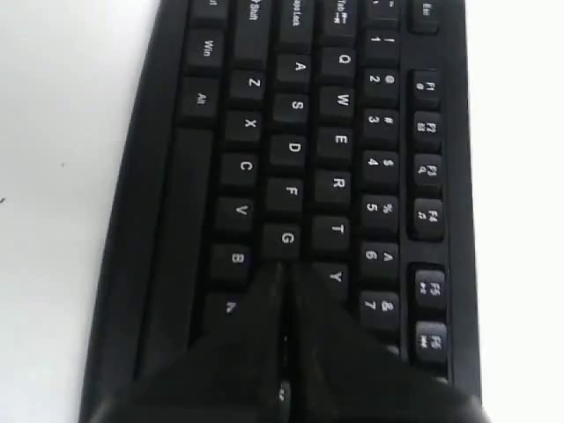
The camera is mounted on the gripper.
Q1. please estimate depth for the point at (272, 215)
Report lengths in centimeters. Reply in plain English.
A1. Estimated at 17.1 cm.

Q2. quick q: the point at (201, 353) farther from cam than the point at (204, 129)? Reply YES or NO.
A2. NO

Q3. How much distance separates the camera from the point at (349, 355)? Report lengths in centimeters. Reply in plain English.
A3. Approximately 7.0 cm.

